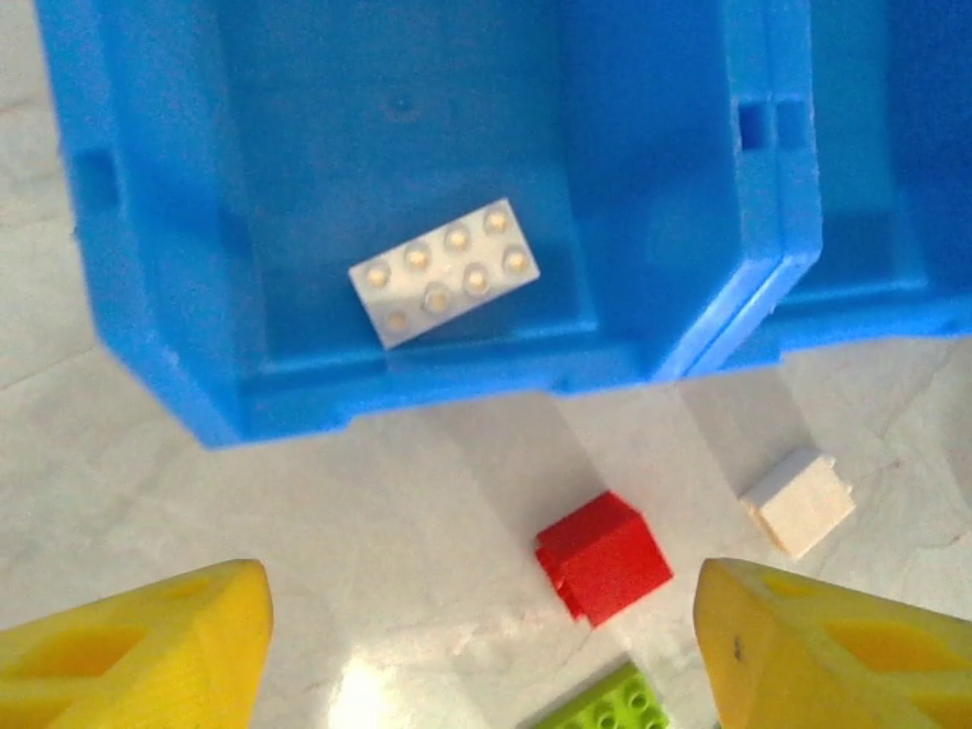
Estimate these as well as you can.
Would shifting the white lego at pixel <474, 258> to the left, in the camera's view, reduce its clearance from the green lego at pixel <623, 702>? No
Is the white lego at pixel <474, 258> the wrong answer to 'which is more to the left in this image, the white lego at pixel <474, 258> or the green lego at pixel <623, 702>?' No
